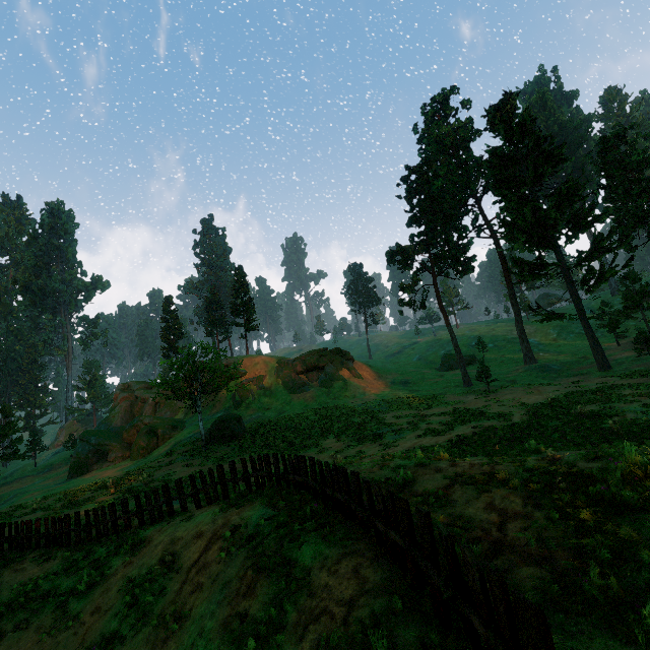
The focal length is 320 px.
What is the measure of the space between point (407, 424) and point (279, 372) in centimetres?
2575

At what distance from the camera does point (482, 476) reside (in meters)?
7.71

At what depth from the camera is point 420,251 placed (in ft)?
138

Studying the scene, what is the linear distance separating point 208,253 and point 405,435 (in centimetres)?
7010

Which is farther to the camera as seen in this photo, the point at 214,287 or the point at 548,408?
the point at 214,287

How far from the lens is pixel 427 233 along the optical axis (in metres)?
40.5

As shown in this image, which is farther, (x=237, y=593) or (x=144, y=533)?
(x=144, y=533)

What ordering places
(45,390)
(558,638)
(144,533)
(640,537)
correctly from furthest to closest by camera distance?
(45,390) > (144,533) > (640,537) > (558,638)

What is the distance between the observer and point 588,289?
3216 cm

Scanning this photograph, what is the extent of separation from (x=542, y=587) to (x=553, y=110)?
3894 inches

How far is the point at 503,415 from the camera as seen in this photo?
22.5 metres

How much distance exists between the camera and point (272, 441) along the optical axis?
2970 cm

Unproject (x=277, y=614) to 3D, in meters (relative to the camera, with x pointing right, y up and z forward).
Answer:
(-0.81, -4.95, 5.55)

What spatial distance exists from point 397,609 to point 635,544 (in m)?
3.43

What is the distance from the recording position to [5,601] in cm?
1116

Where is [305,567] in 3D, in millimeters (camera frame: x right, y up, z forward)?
(-373, -4568, 6129)

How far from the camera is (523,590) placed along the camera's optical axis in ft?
14.2

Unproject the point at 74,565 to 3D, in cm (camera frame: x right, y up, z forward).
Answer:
(-914, -876, 1186)

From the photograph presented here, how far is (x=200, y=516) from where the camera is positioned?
35.4ft

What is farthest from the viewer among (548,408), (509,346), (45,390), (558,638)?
(45,390)

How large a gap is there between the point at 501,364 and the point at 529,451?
3979cm

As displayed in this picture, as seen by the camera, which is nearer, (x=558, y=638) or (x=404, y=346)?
(x=558, y=638)

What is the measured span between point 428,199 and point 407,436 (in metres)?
31.9
